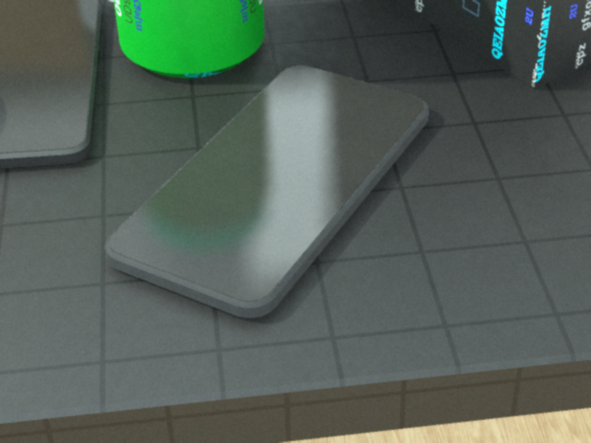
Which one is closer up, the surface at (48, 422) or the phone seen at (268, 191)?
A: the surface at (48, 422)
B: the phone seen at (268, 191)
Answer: A
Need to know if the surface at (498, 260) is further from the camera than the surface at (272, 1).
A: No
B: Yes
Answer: A
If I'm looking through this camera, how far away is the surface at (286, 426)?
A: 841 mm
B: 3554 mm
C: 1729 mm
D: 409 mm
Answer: D
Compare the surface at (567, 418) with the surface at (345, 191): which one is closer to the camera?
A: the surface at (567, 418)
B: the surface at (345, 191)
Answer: B
